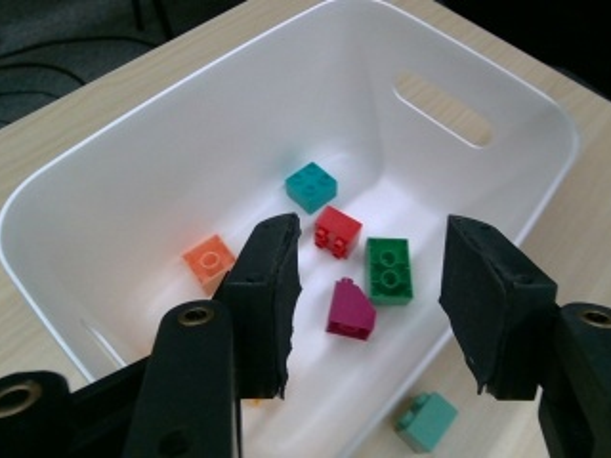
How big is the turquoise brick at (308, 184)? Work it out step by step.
True size ≈ 3.5 cm
Opposite edges: (296, 172), (326, 201)
Size in pixels = √((326 - 296)² + (201 - 172)²) = 42 px
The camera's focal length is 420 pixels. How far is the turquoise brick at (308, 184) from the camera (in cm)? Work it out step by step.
Distance = focal length · true size / size in pixels = 420 · 3.5 / 42 = 35.0 cm
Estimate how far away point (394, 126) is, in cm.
33.1
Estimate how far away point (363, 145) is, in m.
0.364
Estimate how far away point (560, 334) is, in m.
0.068
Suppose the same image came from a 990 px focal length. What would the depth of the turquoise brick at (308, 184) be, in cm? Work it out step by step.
Distance = focal length · true size / size in pixels = 990 · 3.5 / 42 = 82.5 cm
